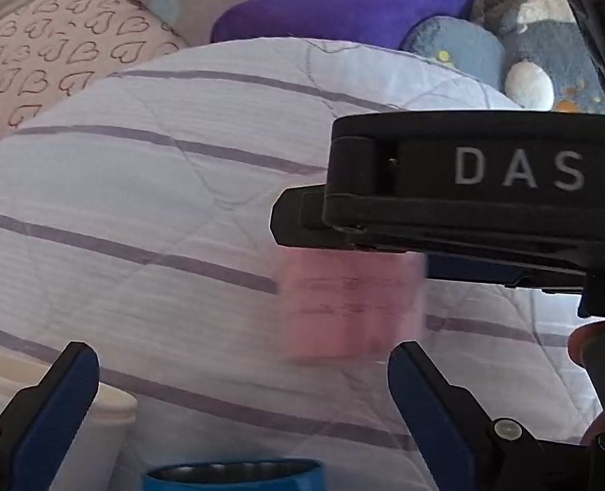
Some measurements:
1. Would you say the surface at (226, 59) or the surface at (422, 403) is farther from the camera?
surface at (226, 59)
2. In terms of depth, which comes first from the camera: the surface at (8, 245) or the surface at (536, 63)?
surface at (8, 245)
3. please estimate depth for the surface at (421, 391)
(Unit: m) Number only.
0.096
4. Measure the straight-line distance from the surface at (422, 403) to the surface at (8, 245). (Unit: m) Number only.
0.205
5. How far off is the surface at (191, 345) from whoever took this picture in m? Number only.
0.170
